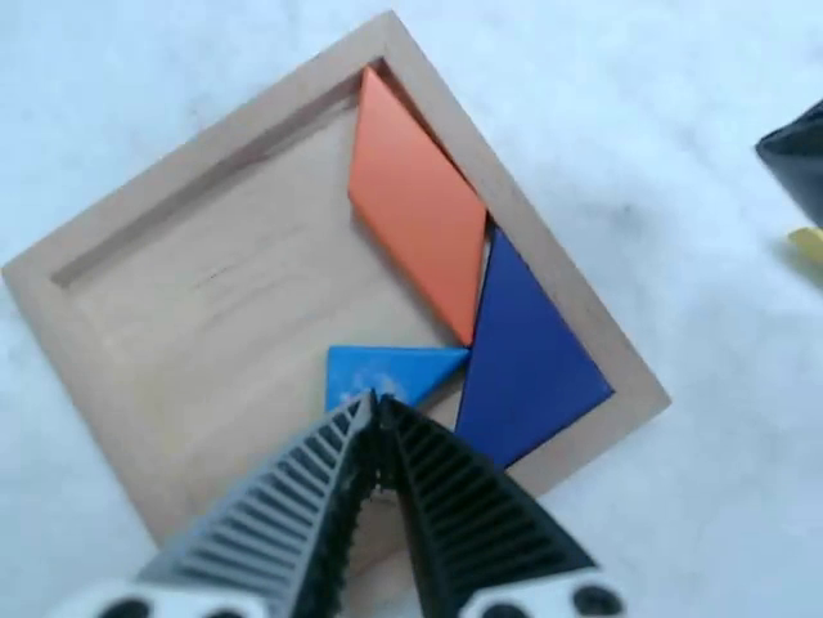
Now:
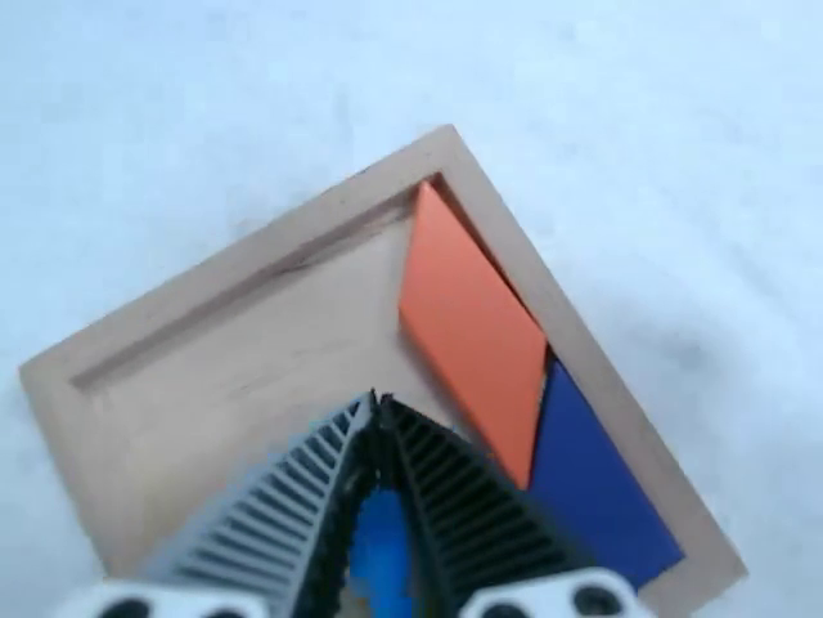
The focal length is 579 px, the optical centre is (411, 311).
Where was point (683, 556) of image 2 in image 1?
[612, 392]
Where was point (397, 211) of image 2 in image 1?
[345, 99]
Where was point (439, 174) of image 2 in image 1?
[382, 59]
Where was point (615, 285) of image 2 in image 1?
[553, 159]
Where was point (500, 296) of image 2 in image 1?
[444, 173]
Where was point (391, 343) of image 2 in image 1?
[348, 226]
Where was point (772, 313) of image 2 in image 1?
[697, 176]
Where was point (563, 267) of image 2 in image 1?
[505, 145]
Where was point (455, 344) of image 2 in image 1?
[405, 219]
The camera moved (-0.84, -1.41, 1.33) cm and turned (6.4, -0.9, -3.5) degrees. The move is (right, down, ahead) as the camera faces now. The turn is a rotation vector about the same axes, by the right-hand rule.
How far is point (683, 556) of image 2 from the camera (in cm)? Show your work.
Same point in image 1: (612, 392)
Lens distortion: small
With the camera's turn undone = (612, 392) rotated by (-6.4, 0.9, 3.5) degrees = (620, 473)
Shift in y = 473 - 556 = -83 px
Pixels from centre = 473 - 311 = 162 px
Depth = (focal length · move down - pixels from centre · move ahead) / shift = (579 · (-1.41) - 162 · 1.33) / (-83) = (-816.39 - 215.46) / (-83) = -1031.85 / (-83) = 12.4 cm
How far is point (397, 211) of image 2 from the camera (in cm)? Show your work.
Same point in image 1: (345, 99)
Lens distortion: small
With the camera's turn undone = (345, 99) rotated by (-6.4, 0.9, 3.5) degrees = (367, 167)
Shift in y = 167 - 211 = -44 px
Pixels from centre = 167 - 311 = -144 px
Depth = (focal length · move down - pixels from centre · move ahead) / shift = (579 · (-1.41) - (-144) · 1.33) / (-44) = (-816.39 - (-191.52)) / (-44) = -624.87 / (-44) = 14.2 cm
